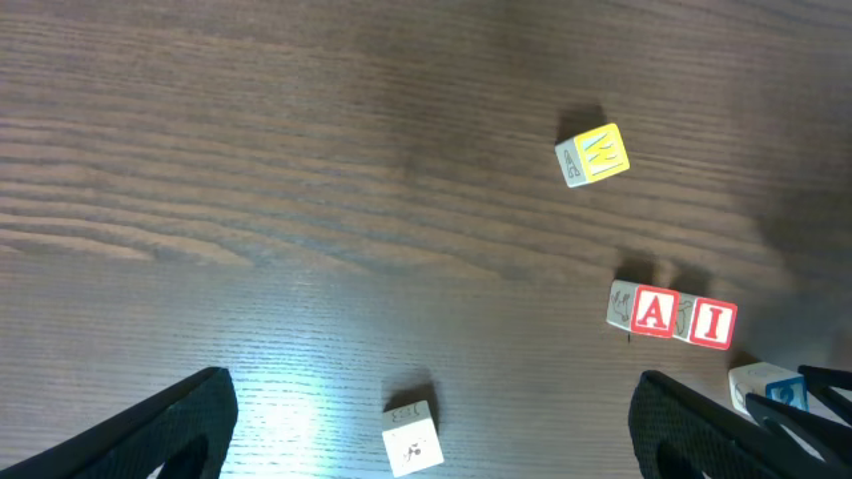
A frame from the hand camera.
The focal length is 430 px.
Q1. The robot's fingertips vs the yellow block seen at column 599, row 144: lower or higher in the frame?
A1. lower

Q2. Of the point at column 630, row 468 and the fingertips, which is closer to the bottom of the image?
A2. the point at column 630, row 468

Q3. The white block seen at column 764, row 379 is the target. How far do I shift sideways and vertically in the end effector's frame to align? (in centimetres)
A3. 22.3 cm right, 13.6 cm down

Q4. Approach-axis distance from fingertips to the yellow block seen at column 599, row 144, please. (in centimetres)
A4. roughly 19.2 cm

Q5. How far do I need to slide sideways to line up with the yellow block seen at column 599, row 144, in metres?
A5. 0.104 m right

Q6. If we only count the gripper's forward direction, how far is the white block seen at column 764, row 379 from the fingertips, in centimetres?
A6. roughly 14.4 cm

